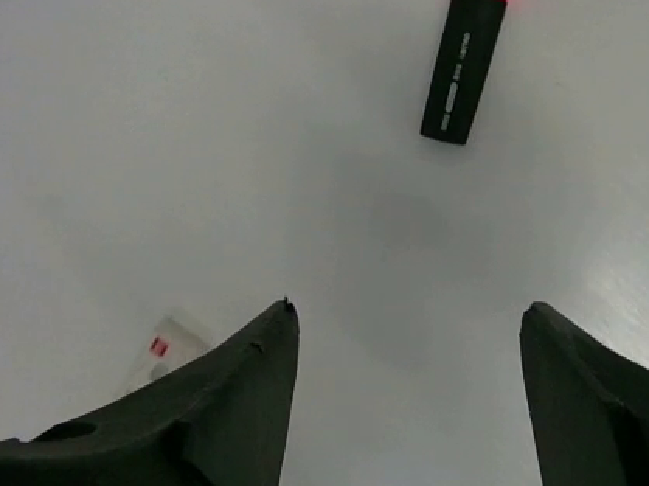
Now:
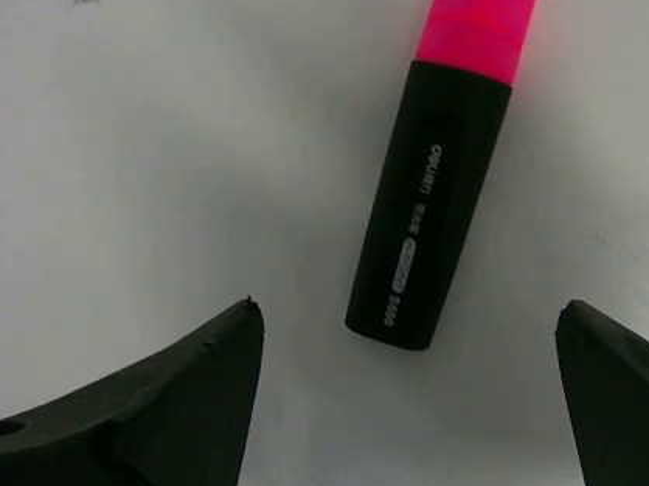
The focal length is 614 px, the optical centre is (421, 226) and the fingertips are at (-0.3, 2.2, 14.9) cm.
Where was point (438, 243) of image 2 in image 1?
[469, 86]
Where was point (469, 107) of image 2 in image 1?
[482, 14]
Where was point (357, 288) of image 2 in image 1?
[426, 112]
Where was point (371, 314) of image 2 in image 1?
[434, 125]
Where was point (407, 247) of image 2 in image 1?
[452, 87]
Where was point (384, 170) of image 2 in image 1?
[439, 50]
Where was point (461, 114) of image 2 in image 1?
[478, 17]
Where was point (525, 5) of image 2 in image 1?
out of view
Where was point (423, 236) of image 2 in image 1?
[461, 82]
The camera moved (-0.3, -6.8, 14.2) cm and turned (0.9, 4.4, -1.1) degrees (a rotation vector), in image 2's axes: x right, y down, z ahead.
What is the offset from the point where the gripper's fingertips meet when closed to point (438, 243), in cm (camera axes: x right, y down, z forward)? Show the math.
In image 1: (469, 86)
Lens distortion: small
Without the rotation = (469, 86) rotated by (-0.9, -4.4, 1.1) degrees = (424, 97)
Parallax in y = 97 - 243 = -146 px
Pixels from centre = 97 - 226 = -129 px
Depth = (focal length * move down - pixels from centre * move ahead) / parallax = (614 * (-6.8) - (-129) * 14.2) / (-146) = (-4175.2 - (-1831.8)) / (-146) = -2343.4 / (-146) = 16.1 cm
Right of the camera = (x - centre x) * depth / focal length = (438 - 421) * 16.1 / 614 = 0.4 cm
Down from the camera = (y - centre y) * depth / focal length = (243 - 226) * 16.1 / 614 = 0.4 cm
Offset = (right, down, depth) - fingertips = (0.4, 0.4, 16.1) - (-0.3, 2.2, 14.9) = (0.7, -1.8, 1.2) cm
Between the fingers? no
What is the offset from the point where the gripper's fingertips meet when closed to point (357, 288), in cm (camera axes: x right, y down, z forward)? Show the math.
In image 1: (426, 112)
Lens distortion: small
Without the rotation = (426, 112) rotated by (-0.9, -4.4, 1.1) degrees = (381, 121)
Parallax in y = 121 - 288 = -167 px
Pixels from centre = 121 - 226 = -105 px
Depth = (focal length * move down - pixels from centre * move ahead) / parallax = (614 * (-6.8) - (-105) * 14.2) / (-167) = (-4175.2 - (-1491)) / (-167) = -2684.2 / (-167) = 16.1 cm
Right of the camera = (x - centre x) * depth / focal length = (357 - 421) * 16.1 / 614 = -1.7 cm
Down from the camera = (y - centre y) * depth / focal length = (288 - 226) * 16.1 / 614 = 1.6 cm
Offset = (right, down, depth) - fingertips = (-1.7, 1.6, 16.1) - (-0.3, 2.2, 14.9) = (-1.4, -0.6, 1.2) cm
Between the fingers? maybe
